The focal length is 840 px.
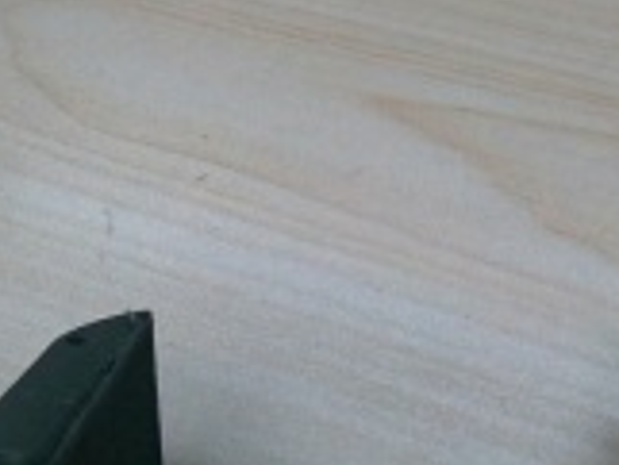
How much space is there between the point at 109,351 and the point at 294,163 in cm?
6.2

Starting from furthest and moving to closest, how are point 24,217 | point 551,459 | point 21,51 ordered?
point 21,51 > point 24,217 > point 551,459

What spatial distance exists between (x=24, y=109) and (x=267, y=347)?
6.2 centimetres

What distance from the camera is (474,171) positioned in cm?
13.3

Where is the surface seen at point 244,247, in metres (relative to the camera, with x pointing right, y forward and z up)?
(-0.010, 0.126, -0.003)

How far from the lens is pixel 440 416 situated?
10.9 centimetres

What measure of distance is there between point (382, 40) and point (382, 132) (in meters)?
0.021

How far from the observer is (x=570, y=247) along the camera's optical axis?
124mm

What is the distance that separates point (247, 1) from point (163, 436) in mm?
85

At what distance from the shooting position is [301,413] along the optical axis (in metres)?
0.110

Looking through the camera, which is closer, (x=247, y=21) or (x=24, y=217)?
(x=24, y=217)

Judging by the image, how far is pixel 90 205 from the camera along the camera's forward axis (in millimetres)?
132

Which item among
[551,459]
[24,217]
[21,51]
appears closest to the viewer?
[551,459]

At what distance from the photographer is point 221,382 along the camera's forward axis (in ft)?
0.372

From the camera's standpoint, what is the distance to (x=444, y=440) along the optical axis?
0.352ft

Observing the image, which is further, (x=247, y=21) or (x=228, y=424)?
(x=247, y=21)

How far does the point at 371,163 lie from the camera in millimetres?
135

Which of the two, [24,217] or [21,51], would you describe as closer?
[24,217]

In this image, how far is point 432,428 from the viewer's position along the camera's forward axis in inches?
4.26

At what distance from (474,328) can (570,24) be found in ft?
0.216

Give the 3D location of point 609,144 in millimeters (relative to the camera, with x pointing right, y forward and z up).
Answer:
(49, 135, 14)

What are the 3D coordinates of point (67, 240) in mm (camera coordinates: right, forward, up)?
(-36, 129, -1)
